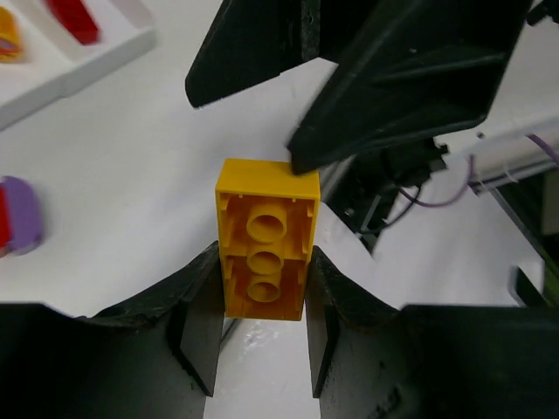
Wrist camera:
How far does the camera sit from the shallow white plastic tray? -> 35.5 cm.
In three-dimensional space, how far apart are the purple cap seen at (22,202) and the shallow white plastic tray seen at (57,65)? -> 16.4 cm.
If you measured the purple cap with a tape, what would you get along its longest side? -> 6.3 cm.
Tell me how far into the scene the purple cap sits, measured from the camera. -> 28.2 cm.
